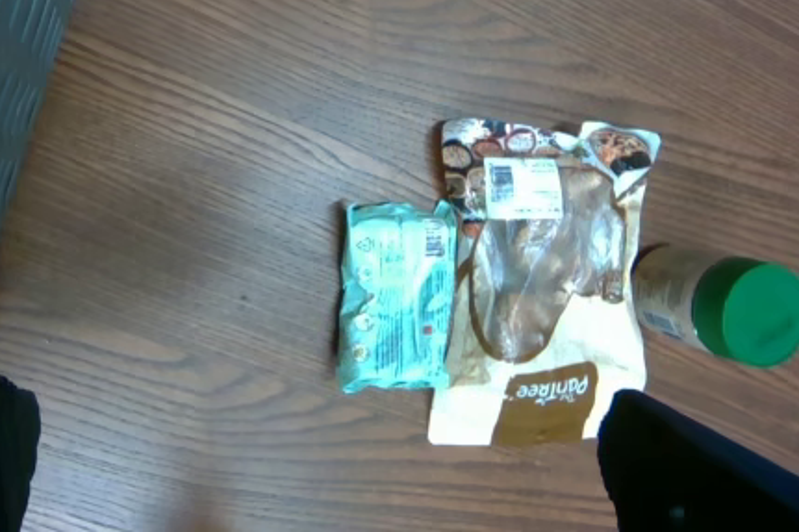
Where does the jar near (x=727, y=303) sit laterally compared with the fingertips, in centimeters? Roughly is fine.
Estimate: 25 centimeters to the right.

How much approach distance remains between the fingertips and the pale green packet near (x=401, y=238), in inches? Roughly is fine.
Looks like 10 inches.

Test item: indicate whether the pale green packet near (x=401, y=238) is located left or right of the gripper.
It's right for the pale green packet near (x=401, y=238).

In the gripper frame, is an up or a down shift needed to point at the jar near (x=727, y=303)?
For pointing at the jar near (x=727, y=303), the required vertical shift in gripper coordinates is down.

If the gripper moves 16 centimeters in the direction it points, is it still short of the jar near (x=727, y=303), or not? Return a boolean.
True

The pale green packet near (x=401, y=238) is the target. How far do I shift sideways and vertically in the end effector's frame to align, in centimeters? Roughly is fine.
Shift 5 centimeters to the right and 12 centimeters down.

